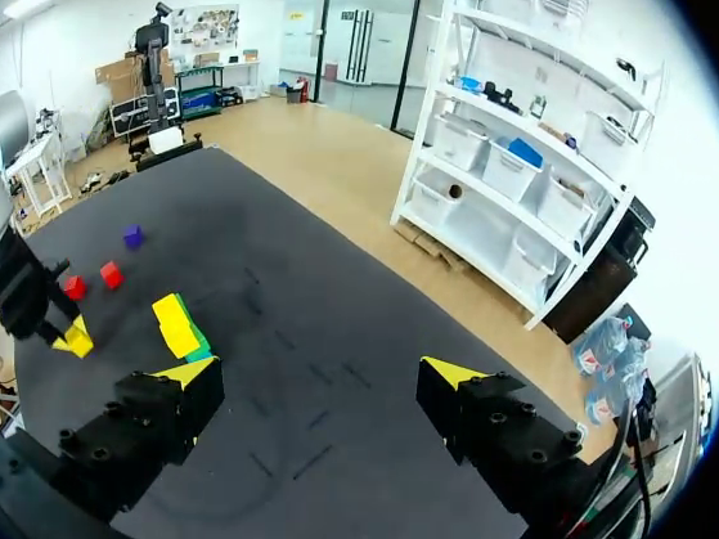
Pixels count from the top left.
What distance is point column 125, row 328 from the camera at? ~11.0 in
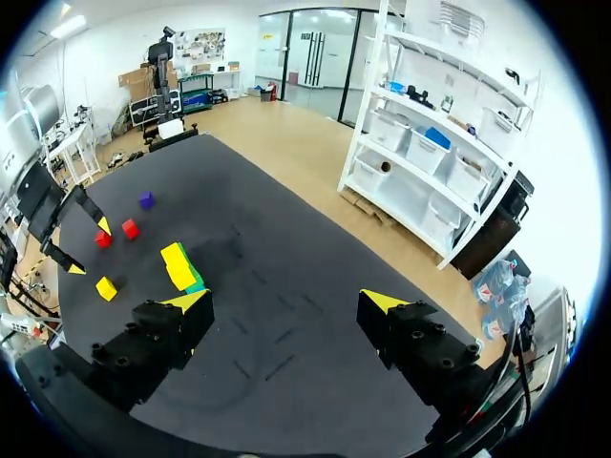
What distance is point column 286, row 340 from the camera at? ~10.9 in
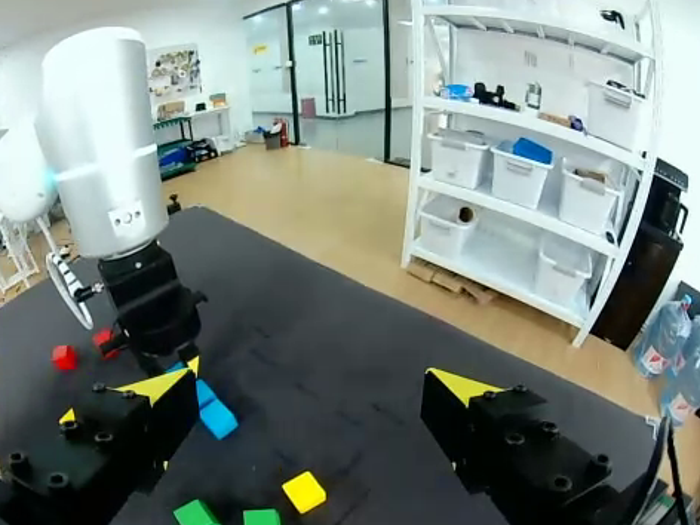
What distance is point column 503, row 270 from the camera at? ~60.2 in
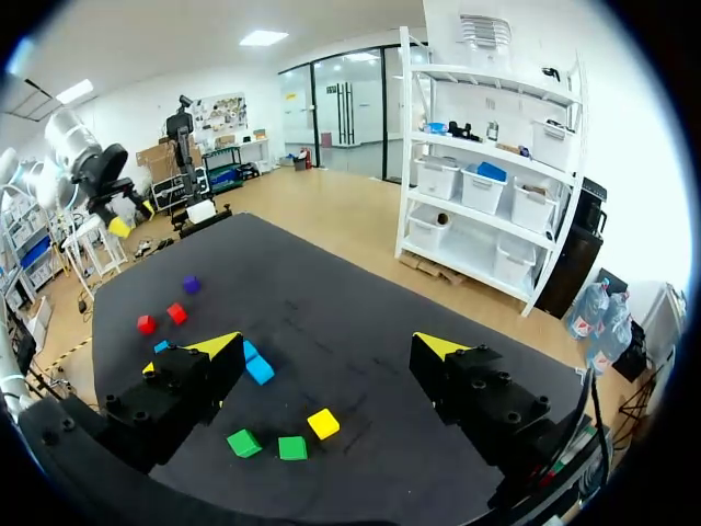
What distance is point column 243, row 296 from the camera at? ~18.6 in
